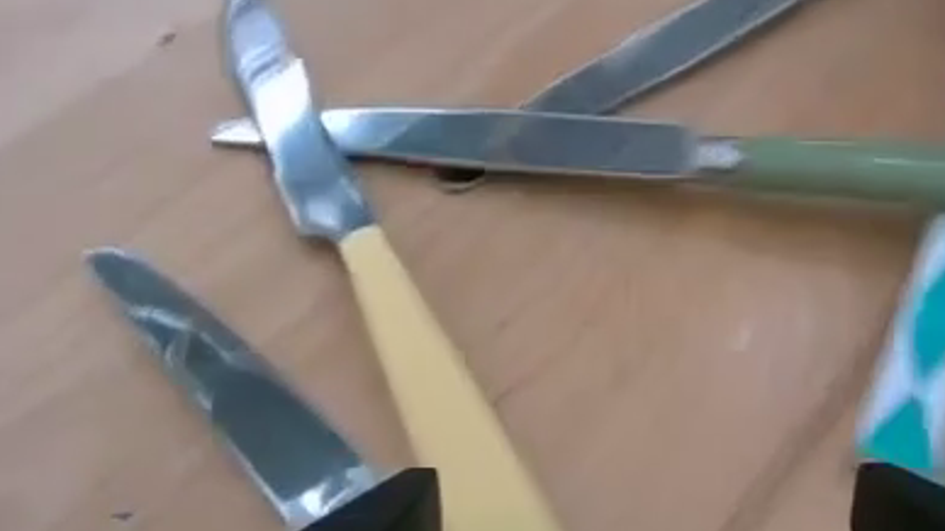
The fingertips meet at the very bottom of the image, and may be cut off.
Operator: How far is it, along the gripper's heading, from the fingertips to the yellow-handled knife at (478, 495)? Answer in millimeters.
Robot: 26 mm more.
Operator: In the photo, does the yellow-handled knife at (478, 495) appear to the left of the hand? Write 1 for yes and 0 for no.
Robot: 1
